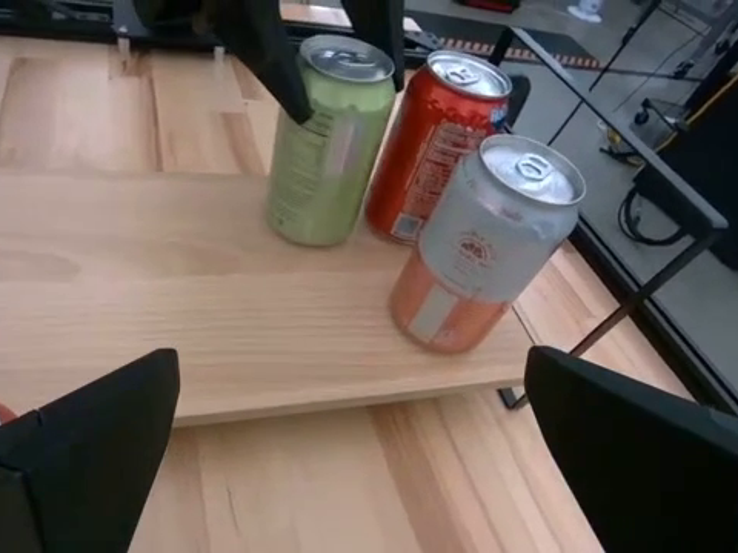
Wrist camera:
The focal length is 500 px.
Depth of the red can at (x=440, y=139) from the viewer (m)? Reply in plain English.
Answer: Seen from the camera, the red can at (x=440, y=139) lies at a depth of 0.306 m.
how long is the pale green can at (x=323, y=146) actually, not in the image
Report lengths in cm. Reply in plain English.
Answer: Measured end to end, the pale green can at (x=323, y=146) is approximately 13.6 cm.
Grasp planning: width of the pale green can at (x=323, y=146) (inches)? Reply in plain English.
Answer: The pale green can at (x=323, y=146) has a width of 2.5 in.
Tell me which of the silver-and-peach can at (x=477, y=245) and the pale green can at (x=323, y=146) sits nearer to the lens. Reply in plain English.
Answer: When the silver-and-peach can at (x=477, y=245) and the pale green can at (x=323, y=146) are compared by distance to the camera, the closer is the silver-and-peach can.
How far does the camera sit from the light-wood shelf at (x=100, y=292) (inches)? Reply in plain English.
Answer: In this image, the depth of the light-wood shelf at (x=100, y=292) is roughly 11.7 in.
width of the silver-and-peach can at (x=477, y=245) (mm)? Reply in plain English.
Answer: The silver-and-peach can at (x=477, y=245) has a width of 63 mm.
